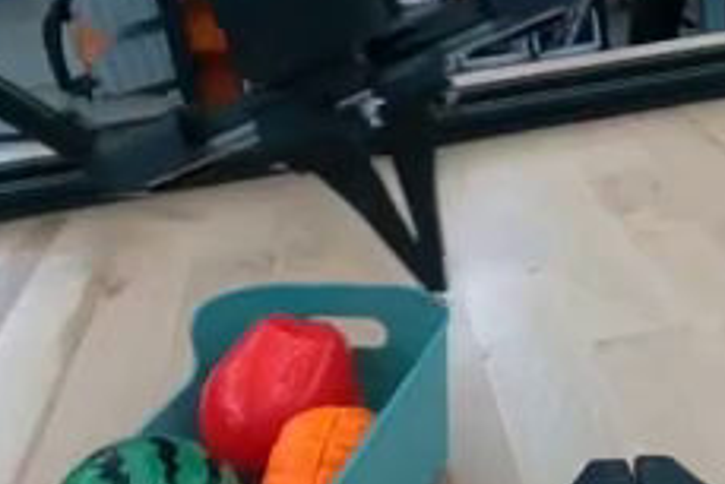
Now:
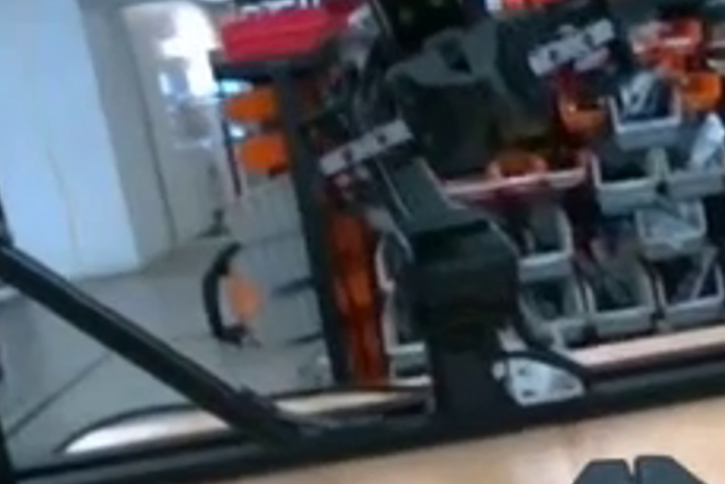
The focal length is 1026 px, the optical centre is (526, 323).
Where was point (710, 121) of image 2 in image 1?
out of view
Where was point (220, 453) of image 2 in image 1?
[43, 182]
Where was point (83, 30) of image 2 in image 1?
out of view
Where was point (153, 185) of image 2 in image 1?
out of view
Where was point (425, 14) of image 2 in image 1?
out of view
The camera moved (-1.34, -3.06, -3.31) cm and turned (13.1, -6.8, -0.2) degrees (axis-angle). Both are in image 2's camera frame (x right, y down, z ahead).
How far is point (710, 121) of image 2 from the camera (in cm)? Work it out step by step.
Same point in image 1: out of view, so can't triangulate
Depth by eye ≈ 218.2 cm
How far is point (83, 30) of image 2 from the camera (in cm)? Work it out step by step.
Same point in image 1: out of view, so can't triangulate
Depth by eye ≈ 473.1 cm
